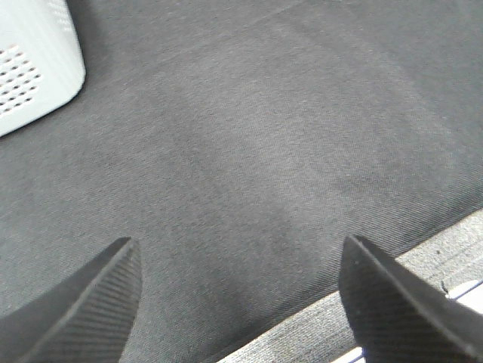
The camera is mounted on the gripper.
In the end effector frame, the vertical misalignment between the approach axis and the basket seen at 34,68 is 3.3 centimeters up.
The lateral move that lines the hand up with the basket seen at 34,68 is 18.1 centimeters to the left.
